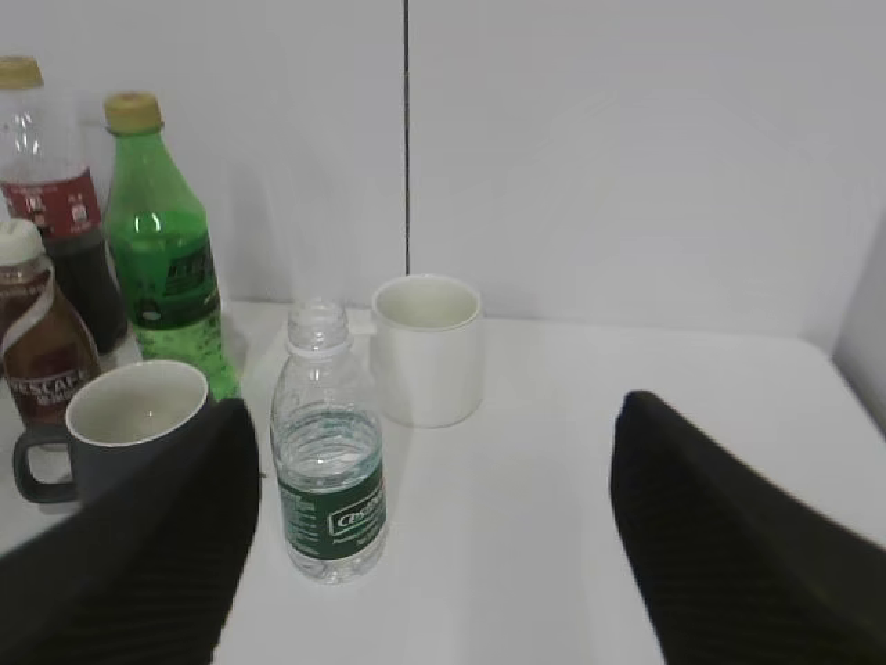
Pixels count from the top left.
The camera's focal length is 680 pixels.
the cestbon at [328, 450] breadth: 5.4cm
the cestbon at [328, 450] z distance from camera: 33.3cm
